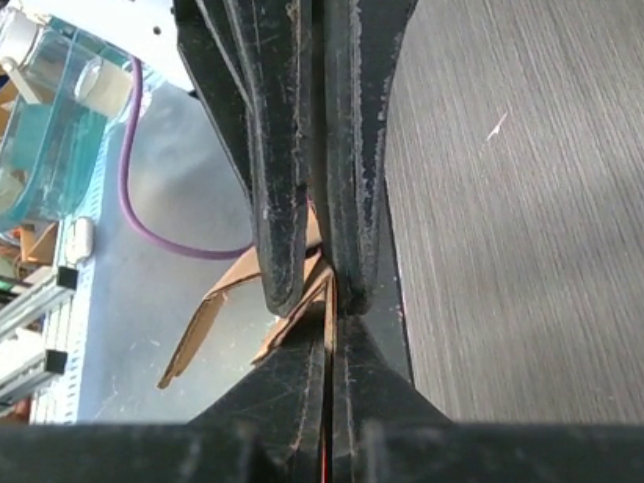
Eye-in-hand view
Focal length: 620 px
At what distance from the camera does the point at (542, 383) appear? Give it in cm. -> roughly 35.4 cm
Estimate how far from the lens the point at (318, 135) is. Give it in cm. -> roughly 12.1 cm
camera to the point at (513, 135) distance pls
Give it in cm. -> roughly 42.2 cm
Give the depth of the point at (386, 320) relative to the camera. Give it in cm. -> roughly 44.8 cm
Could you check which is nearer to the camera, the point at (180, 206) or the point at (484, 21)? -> the point at (484, 21)
